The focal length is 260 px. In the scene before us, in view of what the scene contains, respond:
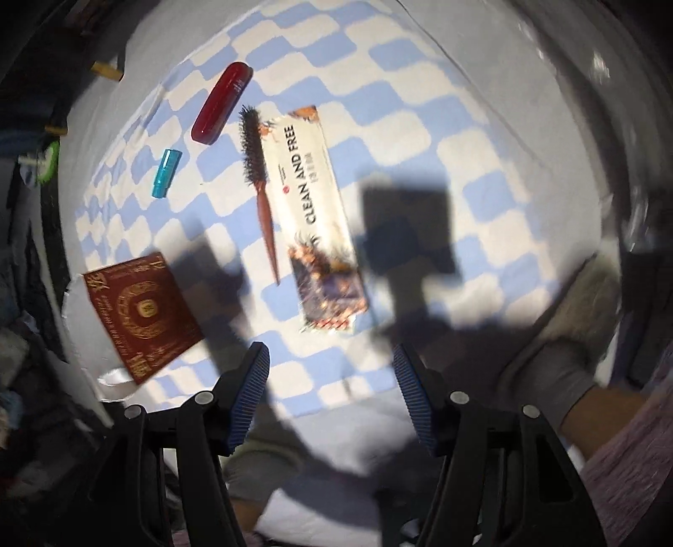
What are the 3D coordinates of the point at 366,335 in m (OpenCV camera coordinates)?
(0.046, 0.067, 0.321)

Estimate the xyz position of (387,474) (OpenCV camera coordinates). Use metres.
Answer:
(0.106, 0.358, 0.377)

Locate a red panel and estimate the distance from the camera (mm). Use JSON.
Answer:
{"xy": [141, 312], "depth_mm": 279}

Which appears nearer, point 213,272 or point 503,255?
point 503,255

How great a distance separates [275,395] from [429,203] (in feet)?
1.136

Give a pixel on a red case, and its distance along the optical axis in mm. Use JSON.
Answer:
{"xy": [222, 103], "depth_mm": 266}

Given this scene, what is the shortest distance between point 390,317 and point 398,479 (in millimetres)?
341

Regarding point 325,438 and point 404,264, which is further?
point 325,438

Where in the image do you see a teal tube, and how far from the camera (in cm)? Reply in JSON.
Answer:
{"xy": [165, 173], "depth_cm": 31.1}

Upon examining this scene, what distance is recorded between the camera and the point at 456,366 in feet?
1.012

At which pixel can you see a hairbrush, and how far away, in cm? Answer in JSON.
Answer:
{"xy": [258, 177], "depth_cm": 29.9}

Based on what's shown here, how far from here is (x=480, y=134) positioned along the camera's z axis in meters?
0.237

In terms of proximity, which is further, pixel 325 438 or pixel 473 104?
pixel 325 438

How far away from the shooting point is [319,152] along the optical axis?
0.919 ft

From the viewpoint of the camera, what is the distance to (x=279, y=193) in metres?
0.300

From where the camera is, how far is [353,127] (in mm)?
265

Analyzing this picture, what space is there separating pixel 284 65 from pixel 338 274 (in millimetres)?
300

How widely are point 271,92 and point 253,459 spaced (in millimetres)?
571

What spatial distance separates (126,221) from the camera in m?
0.358

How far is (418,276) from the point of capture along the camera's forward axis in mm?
293

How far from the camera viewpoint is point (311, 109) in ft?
0.880
